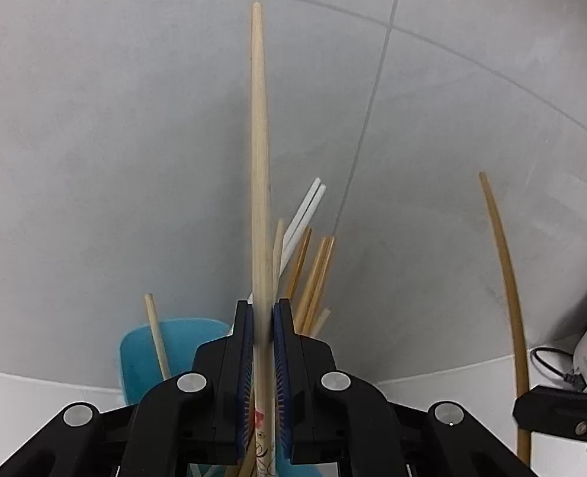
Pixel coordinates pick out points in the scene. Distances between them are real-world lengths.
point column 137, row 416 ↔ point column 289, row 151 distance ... 18.5cm
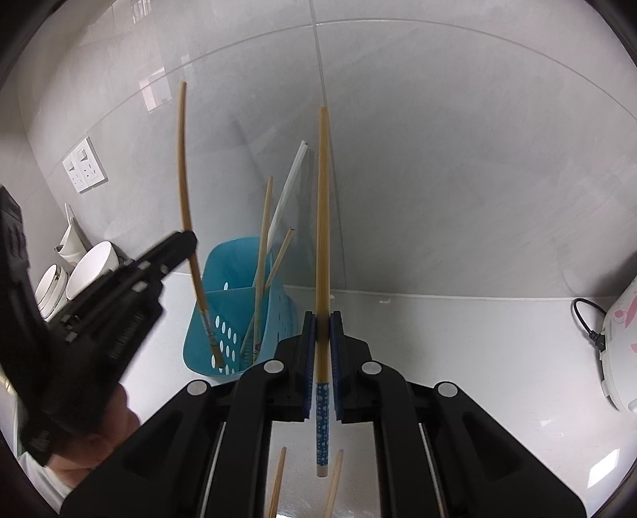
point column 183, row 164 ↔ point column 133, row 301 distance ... 11.2cm
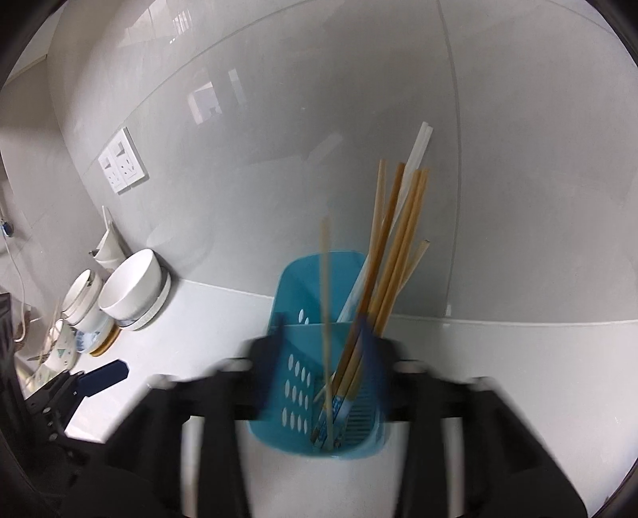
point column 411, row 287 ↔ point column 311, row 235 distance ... 12.3cm
